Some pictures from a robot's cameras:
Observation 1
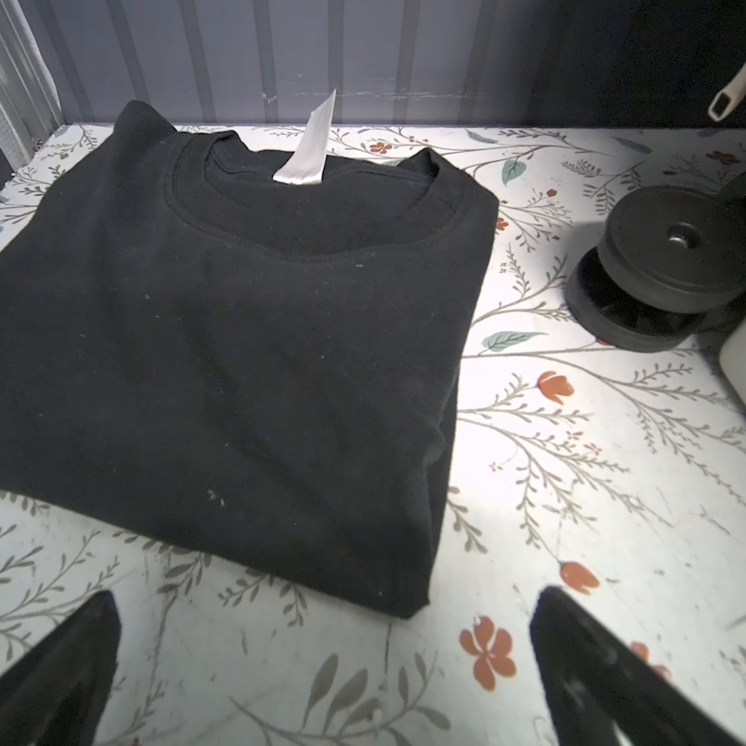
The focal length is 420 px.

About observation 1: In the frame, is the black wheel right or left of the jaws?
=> right
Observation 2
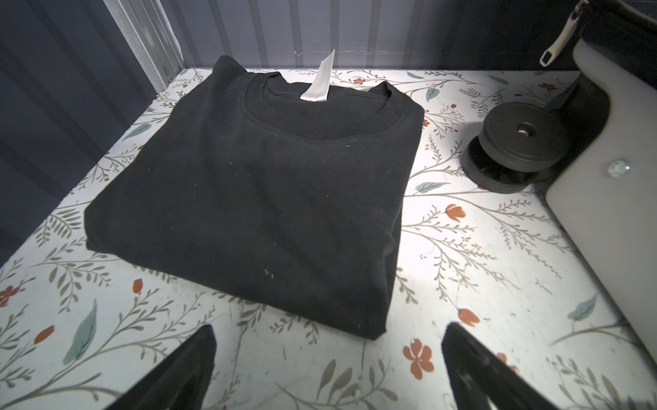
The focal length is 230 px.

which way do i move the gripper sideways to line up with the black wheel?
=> right
